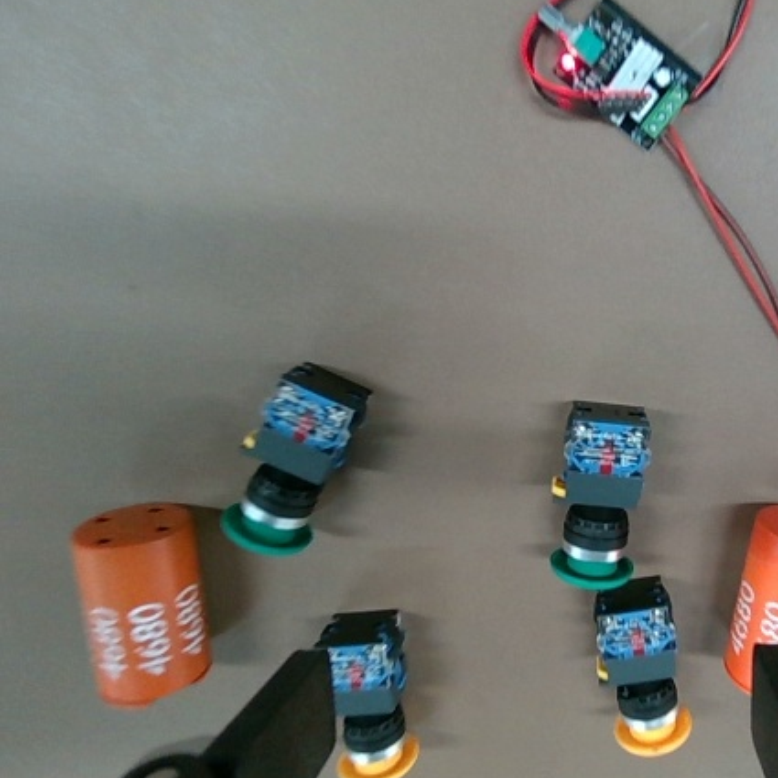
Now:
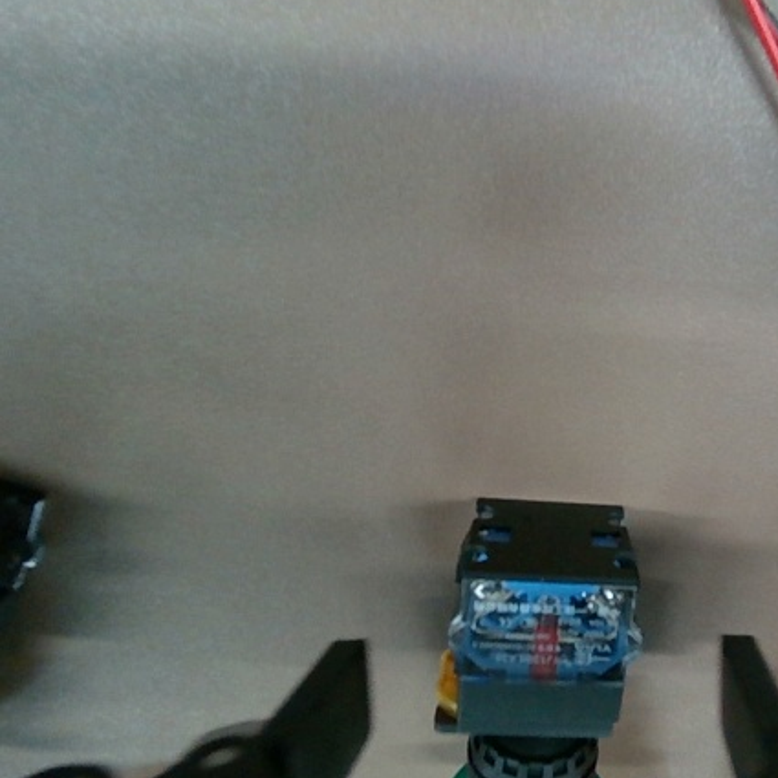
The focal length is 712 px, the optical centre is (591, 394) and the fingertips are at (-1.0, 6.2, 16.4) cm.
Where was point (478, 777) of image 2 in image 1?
[570, 532]
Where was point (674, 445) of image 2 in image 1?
[667, 376]
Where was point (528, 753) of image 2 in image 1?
[595, 518]
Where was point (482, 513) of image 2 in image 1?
[576, 404]
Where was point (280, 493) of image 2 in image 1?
[480, 395]
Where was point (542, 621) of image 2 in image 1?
[607, 442]
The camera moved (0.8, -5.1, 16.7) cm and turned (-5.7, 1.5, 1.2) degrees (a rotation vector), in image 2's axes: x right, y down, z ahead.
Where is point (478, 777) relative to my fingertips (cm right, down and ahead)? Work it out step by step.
Same point in image 1: (570, 532)
Lens distortion: small
Without the rotation = (570, 532) rotated by (5.7, -1.5, -1.2) degrees = (554, 460)
Shift in y = 460 - 777 = -317 px
Pixels from centre = 460 - 394 = 66 px
Depth = (focal length * move down - pixels from centre * move ahead) / shift = (712 * (-5.1) - 66 * 16.7) / (-317) = (-3631.2 - 1102.2) / (-317) = -4733.4 / (-317) = 14.9 cm
Right of the camera = (x - centre x) * depth / focal length = (478 - 591) * 14.9 / 712 = -2.4 cm
Down from the camera = (y - centre y) * depth / focal length = (777 - 394) * 14.9 / 712 = 8.0 cm
Offset = (right, down, depth) - fingertips = (-2.4, 8.0, 14.9) - (-1.0, 6.2, 16.4) = (-1.4, 1.8, -1.5) cm
Between the fingers? maybe
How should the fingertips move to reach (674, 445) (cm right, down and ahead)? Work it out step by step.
Same point in image 1: (667, 376)
Lens distortion: small
Without the rotation = (667, 376) rotated by (5.7, -1.5, -1.2) degrees = (648, 303)
Shift in y = 303 - 445 = -142 px
Pixels from centre = 303 - 394 = -91 px
Depth = (focal length * move down - pixels from centre * move ahead) / shift = (712 * (-5.1) - (-91) * 16.7) / (-142) = (-3631.2 - (-1519.7)) / (-142) = -2111.5 / (-142) = 14.9 cm
Right of the camera = (x - centre x) * depth / focal length = (674 - 591) * 14.9 / 712 = 1.7 cm
Down from the camera = (y - centre y) * depth / focal length = (445 - 394) * 14.9 / 712 = 1.1 cm
Offset = (right, down, depth) - fingertips = (1.7, 1.1, 14.9) - (-1.0, 6.2, 16.4) = (2.7, -5.1, -1.5) cm
Between the fingers? no
